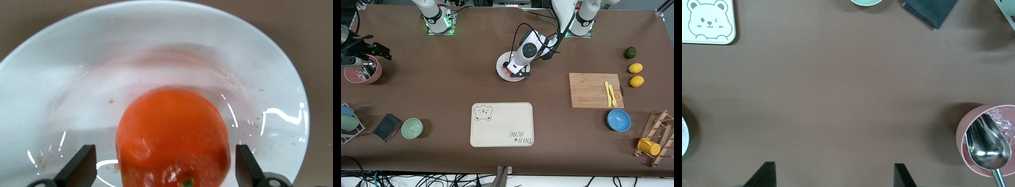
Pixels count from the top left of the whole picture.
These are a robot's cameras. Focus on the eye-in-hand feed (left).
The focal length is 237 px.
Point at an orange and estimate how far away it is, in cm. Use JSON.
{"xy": [173, 145], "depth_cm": 13.0}
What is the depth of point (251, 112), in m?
0.19
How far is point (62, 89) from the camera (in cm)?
14.9
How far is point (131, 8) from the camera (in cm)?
12.6
